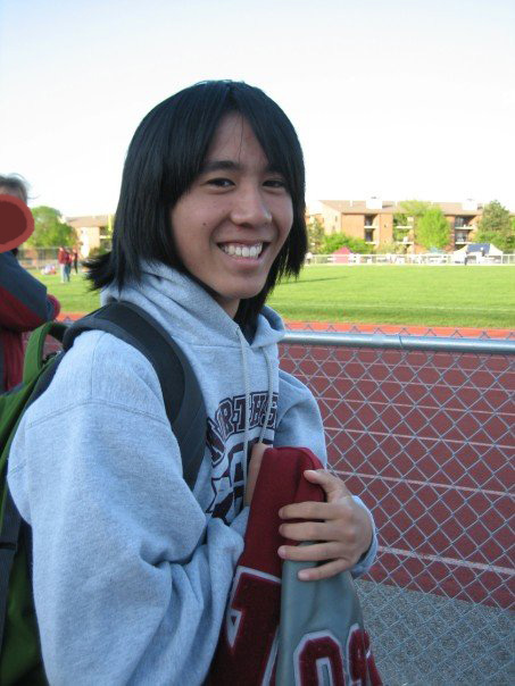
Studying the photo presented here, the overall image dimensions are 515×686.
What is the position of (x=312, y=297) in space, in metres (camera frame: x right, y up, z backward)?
(1.56, 1.32, -20.19)

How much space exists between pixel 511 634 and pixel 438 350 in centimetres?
135

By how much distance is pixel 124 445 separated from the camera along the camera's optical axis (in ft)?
2.86

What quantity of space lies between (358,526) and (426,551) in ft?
9.83

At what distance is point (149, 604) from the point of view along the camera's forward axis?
2.84ft

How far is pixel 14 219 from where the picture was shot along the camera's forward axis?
1907 millimetres

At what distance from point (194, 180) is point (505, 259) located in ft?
220

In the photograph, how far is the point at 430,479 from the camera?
16.1ft

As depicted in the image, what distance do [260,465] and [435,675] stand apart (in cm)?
195

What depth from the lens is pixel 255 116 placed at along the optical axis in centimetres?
110

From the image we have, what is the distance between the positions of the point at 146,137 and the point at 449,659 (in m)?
2.37

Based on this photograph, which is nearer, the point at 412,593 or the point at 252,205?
the point at 252,205

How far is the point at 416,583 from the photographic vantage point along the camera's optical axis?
345cm

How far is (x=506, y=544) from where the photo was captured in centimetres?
391

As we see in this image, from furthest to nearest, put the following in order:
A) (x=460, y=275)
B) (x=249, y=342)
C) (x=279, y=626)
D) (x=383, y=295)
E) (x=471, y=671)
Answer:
(x=460, y=275) → (x=383, y=295) → (x=471, y=671) → (x=249, y=342) → (x=279, y=626)

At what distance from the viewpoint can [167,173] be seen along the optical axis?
1.08 metres

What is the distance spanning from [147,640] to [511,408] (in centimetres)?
649

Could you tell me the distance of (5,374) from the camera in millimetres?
2414

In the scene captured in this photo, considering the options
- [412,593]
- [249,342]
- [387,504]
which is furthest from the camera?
[387,504]

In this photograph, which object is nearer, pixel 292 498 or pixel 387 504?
pixel 292 498

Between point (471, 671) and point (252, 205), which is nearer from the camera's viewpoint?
point (252, 205)

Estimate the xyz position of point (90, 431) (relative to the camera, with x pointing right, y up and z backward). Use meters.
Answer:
(-0.20, -0.11, -0.85)

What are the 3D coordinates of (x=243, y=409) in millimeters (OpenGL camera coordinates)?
(-23, -111, -1181)
